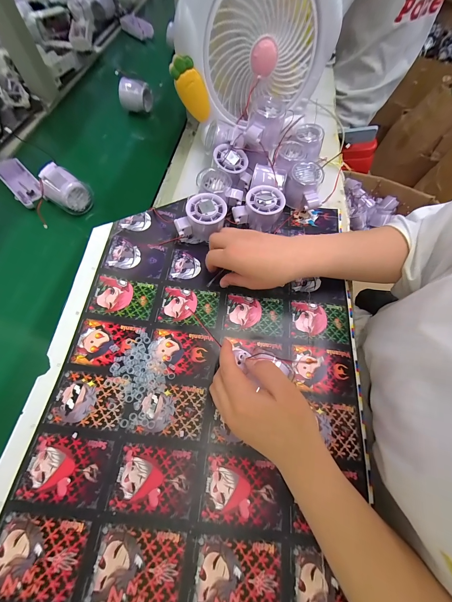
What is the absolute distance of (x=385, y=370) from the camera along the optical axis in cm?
26.0

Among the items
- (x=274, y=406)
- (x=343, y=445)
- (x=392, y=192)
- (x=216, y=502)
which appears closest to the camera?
(x=274, y=406)

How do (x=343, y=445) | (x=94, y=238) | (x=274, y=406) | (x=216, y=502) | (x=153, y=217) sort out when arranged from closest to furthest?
(x=274, y=406) → (x=216, y=502) → (x=343, y=445) → (x=94, y=238) → (x=153, y=217)

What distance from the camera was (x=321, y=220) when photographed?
416 millimetres

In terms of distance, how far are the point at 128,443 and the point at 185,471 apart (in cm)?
6.9

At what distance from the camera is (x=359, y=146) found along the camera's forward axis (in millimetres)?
985

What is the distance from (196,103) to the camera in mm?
395

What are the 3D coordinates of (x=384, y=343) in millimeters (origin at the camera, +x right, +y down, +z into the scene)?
(179, 48, 270)

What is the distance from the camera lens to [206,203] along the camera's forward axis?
13.66 inches

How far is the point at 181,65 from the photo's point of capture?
1.182 feet

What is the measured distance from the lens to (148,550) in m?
0.223

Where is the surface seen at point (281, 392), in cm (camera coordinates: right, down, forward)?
(5.2, 8.5, 22.1)

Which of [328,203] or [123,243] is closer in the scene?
[123,243]

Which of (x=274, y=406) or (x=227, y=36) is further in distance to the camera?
(x=227, y=36)

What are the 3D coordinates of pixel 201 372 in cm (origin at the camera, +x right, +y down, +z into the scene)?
(-3.1, 9.1, 30.0)

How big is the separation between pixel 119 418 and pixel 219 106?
51.0 centimetres

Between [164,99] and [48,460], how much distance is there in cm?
69.6

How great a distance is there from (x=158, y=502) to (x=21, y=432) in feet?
0.544

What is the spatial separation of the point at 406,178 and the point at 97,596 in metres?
1.755

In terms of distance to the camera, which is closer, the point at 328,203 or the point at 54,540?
the point at 54,540

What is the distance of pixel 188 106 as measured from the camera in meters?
0.400

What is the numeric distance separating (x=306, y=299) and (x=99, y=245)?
31.3 cm

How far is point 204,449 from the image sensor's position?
0.859 feet
